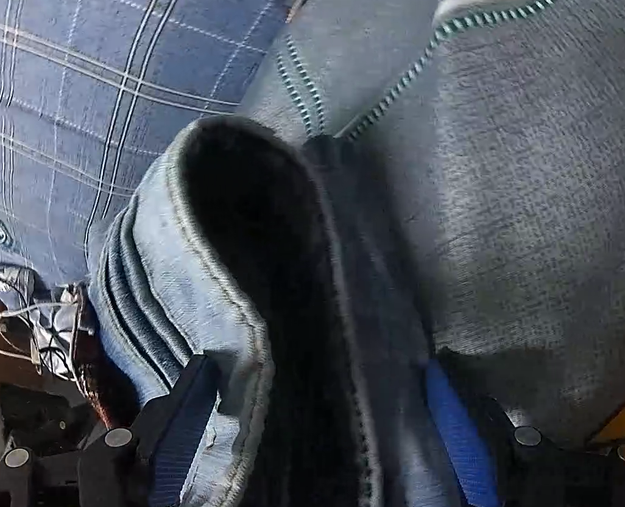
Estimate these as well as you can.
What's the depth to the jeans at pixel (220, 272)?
The estimated depth of the jeans at pixel (220, 272) from the camera is 101 mm.

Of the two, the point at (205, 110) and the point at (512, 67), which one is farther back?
When the point at (205, 110) and the point at (512, 67) are compared by camera distance, the farther is the point at (205, 110).

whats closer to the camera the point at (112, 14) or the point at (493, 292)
Of the two, the point at (112, 14) and the point at (493, 292), the one nearest the camera is the point at (493, 292).

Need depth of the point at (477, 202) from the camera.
The camera depth at the point at (477, 202) is 105 mm.

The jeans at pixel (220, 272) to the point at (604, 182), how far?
A string stretched from the jeans at pixel (220, 272) to the point at (604, 182) would measure 108 mm.

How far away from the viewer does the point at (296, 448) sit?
The camera sees the point at (296, 448) at a depth of 100 mm.

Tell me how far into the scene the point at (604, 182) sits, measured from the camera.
The camera is separated from the point at (604, 182) by 75 mm.

